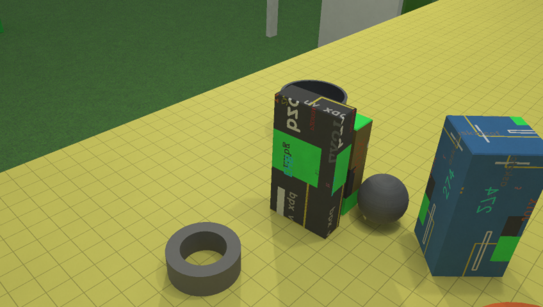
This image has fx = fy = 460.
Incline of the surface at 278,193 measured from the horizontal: 90°
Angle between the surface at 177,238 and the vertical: 90°
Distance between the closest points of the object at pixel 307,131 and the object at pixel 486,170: 5.9 cm
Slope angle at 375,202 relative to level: 65°
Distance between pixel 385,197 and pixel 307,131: 8.2 cm
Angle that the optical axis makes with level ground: 34°
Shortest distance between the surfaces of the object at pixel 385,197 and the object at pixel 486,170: 0.9 cm
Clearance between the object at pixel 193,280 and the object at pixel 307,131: 5.2 cm
